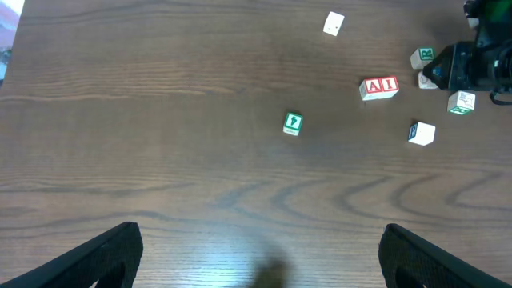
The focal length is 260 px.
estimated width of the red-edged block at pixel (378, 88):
37 millimeters
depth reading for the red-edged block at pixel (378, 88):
480 millimeters
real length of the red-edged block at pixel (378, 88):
65 millimeters
